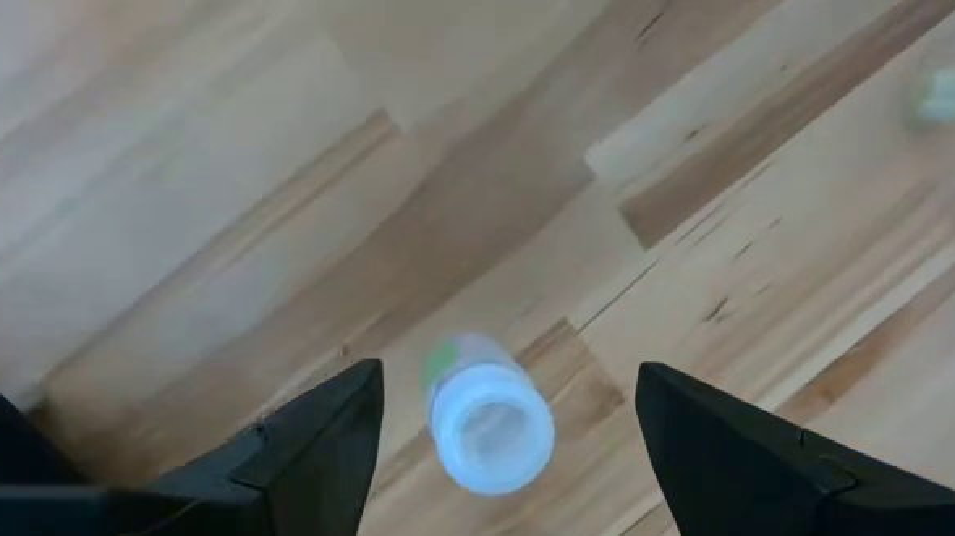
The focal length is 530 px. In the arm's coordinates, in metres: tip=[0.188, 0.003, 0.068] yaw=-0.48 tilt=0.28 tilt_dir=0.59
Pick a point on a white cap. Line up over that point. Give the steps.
White cap: at (492, 426)
Spot straight below the gripper: (469, 322)
Gap right in the picture ≈ 0.000 m
Gap up in the picture ≈ -0.020 m
Picture right, in the arm's axes = (cos(yaw), sin(yaw)) = (cos(-0.48), sin(-0.48)) = (0.887, -0.462)
Picture up, in the arm's axes = (-sin(yaw), cos(yaw)) = (0.462, 0.887)
Move = gap right * picture right + gap up * picture up = 0.000 * (0.887, -0.462) + (-0.020) * (0.462, 0.887) = (-0.009, -0.018) m
Goal = tip + move = (0.188, 0.003) + (-0.009, -0.018) = (0.179, -0.015) m
Length of the move = sqrt((-0.009)^2 + (-0.018)^2) = 0.02012 m
Lined up before moving (within 0.02 m)? 0.02012 >= 0.02, so no
